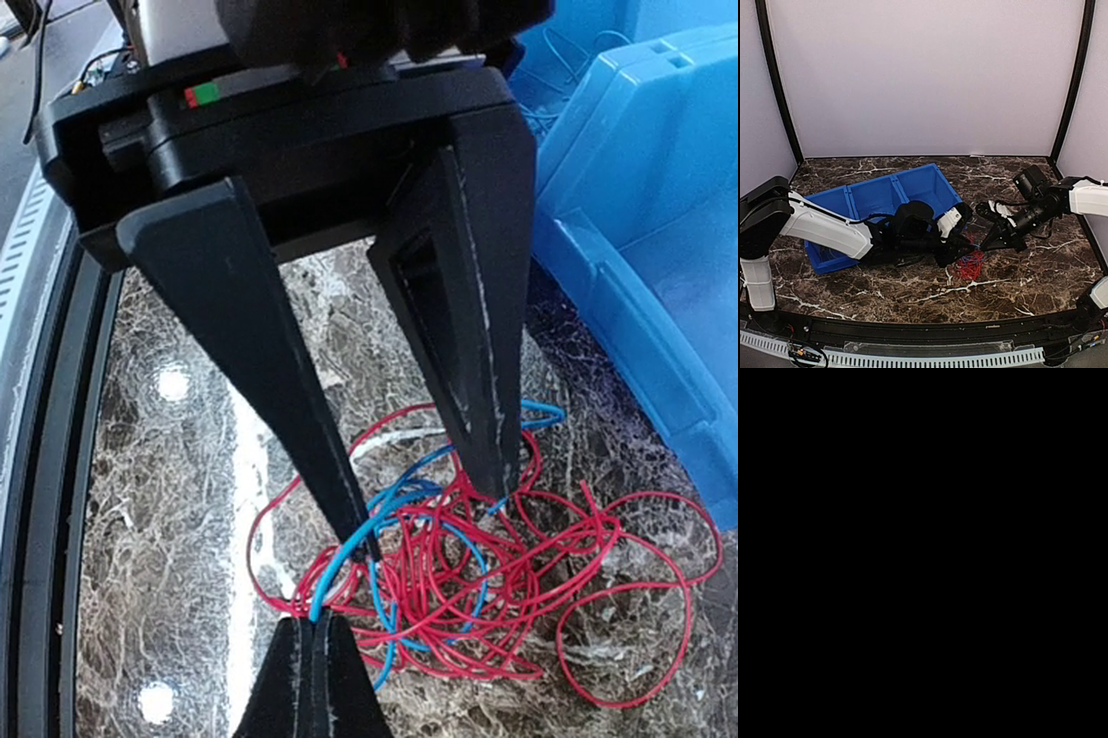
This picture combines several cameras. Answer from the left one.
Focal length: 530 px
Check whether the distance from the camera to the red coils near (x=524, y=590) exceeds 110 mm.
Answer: Yes.
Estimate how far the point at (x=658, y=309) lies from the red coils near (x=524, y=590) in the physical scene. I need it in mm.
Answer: 120
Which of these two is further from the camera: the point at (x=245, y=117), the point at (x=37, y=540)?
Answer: point at (x=37, y=540)
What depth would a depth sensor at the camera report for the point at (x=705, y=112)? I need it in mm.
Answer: 185
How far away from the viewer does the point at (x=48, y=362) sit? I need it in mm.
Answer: 277
